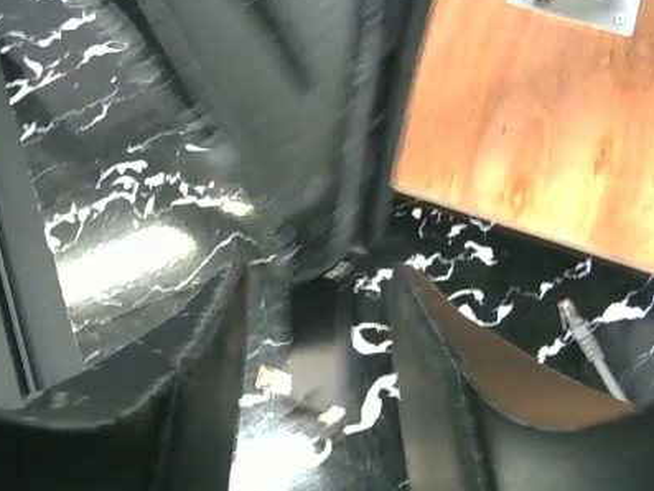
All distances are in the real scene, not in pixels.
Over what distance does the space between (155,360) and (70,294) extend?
404 mm

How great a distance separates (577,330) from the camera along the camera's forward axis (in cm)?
43.2

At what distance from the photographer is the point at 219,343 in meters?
0.11

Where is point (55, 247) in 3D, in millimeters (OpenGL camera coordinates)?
(-198, -1, -471)

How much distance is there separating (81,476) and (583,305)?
44.7 centimetres

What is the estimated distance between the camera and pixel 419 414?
0.11 meters

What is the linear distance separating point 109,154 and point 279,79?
0.42 m

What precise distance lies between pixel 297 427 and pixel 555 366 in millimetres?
178

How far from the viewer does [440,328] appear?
103mm

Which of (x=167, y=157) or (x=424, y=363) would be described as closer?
(x=424, y=363)

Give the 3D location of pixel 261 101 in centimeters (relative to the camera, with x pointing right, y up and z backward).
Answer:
(-1.1, 2.4, -10.6)

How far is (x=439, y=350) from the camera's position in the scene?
0.311 feet

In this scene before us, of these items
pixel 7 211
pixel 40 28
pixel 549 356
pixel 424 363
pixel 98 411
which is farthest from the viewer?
pixel 40 28

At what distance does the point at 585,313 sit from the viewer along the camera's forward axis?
1.475 feet

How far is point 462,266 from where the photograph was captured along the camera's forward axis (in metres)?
0.46

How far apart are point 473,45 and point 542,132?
0.09 metres

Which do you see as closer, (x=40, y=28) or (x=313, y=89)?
(x=313, y=89)

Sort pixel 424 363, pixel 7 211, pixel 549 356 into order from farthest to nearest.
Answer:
1. pixel 7 211
2. pixel 549 356
3. pixel 424 363

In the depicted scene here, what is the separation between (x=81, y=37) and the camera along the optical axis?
20.11 inches

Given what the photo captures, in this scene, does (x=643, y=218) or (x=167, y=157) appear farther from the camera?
(x=167, y=157)

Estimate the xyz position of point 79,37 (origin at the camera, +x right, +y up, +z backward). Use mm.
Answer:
(-201, 169, -511)

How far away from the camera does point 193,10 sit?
10.1 centimetres

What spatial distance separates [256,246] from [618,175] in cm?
26.5
